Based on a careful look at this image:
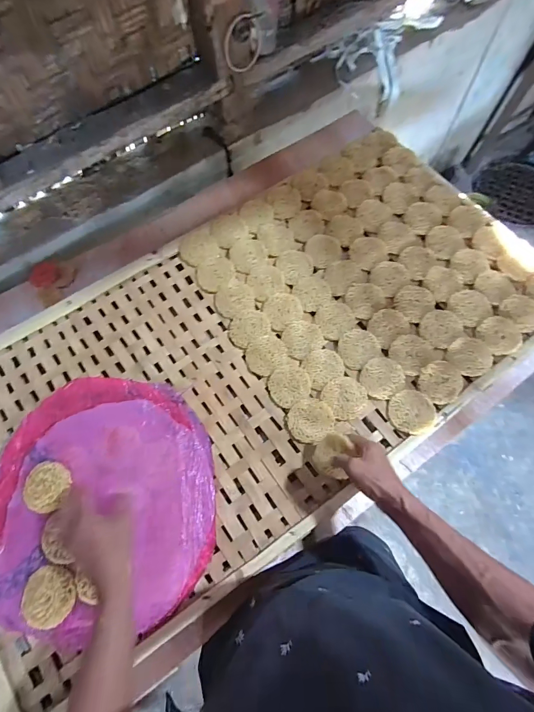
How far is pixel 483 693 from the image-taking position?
8.31 inches

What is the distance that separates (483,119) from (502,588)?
1797 millimetres

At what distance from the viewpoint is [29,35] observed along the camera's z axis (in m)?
0.58

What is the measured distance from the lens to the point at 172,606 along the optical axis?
0.52m

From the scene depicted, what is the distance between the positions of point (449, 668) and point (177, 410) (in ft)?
1.64

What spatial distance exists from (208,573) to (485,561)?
15.20 inches

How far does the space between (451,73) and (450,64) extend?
0.04 m

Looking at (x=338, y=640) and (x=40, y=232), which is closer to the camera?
(x=338, y=640)

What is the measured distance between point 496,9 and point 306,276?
3.445 ft

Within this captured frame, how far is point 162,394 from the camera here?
2.109ft

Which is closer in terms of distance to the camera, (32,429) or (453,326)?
(32,429)

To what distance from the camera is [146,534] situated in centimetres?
54.2

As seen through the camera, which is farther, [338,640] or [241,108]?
[241,108]

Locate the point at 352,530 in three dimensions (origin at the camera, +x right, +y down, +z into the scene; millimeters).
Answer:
(144, 294, 589)

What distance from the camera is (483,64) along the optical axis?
3.842 feet

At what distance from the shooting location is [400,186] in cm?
77.1

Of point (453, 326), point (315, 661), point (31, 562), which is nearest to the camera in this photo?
point (315, 661)

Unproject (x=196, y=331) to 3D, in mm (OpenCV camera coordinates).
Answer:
(-139, -49, 691)

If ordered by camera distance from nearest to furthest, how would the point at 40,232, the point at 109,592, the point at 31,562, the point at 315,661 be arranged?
the point at 315,661, the point at 109,592, the point at 31,562, the point at 40,232

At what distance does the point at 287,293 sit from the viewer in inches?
27.58

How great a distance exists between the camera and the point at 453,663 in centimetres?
24.1

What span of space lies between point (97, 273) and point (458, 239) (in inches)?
30.59

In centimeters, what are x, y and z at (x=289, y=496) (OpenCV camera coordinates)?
(3.8, 23.5, 58.4)
